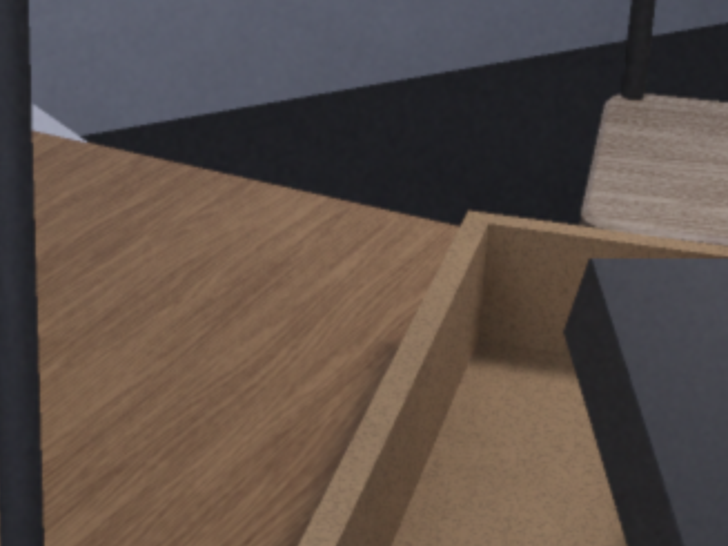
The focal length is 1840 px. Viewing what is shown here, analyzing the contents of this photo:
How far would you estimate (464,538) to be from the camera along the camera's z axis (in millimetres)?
856

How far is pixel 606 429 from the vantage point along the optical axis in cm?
73.9

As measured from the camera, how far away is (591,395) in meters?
0.757

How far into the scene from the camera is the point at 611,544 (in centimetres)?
85.7

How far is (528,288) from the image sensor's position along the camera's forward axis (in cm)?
102.5

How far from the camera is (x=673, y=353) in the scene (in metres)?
0.728

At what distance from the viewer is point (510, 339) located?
1040 millimetres
